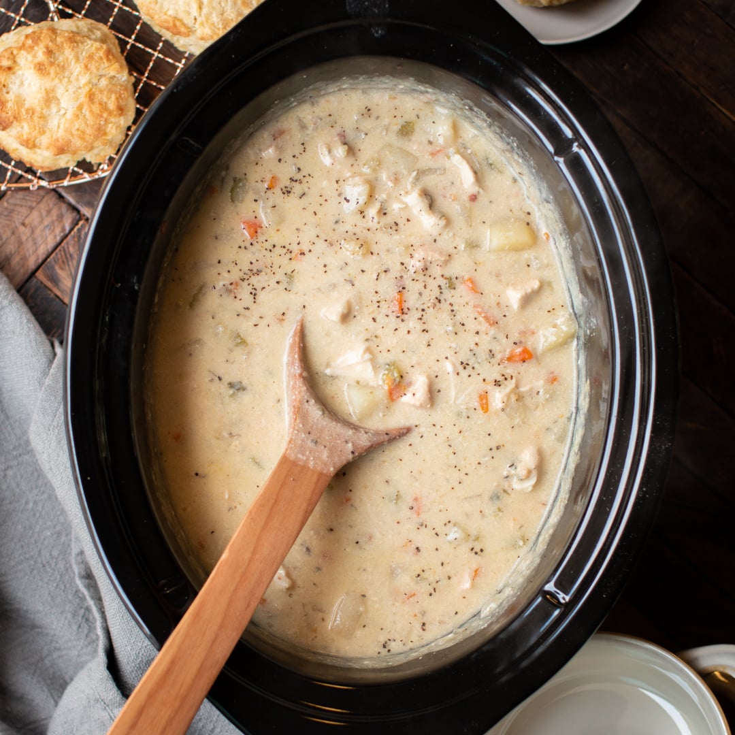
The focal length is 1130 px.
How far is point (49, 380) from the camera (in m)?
0.560
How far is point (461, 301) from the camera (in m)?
0.509
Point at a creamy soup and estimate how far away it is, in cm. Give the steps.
Position in the image: (376, 352)
Endpoints: (358, 83), (384, 656)
Apparent span = √((384 - 358)² + (656 - 83)²) = 574 px
Actual span ≈ 26.0 cm
Depth = focal length × actual span / apparent span = 1130 × 26.0 / 574 = 51.2 cm
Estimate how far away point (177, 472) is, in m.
0.512
